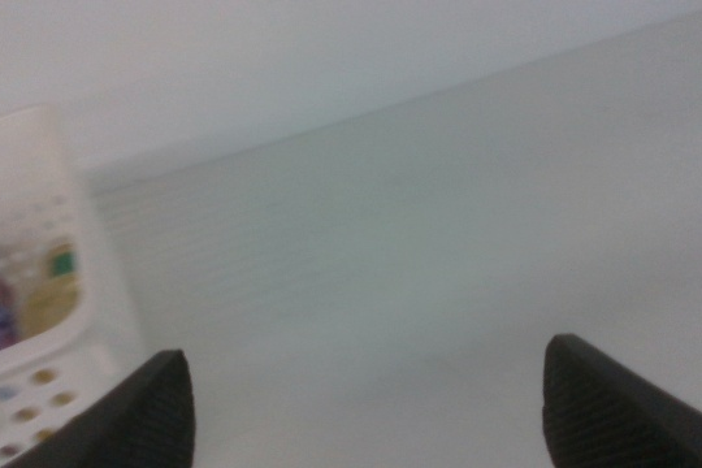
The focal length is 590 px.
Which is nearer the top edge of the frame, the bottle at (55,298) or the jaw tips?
the bottle at (55,298)
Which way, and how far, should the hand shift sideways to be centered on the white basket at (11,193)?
24.5 centimeters left
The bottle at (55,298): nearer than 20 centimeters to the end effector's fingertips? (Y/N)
N
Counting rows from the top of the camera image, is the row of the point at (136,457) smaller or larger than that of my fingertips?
larger
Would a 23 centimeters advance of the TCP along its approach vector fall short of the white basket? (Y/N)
Y
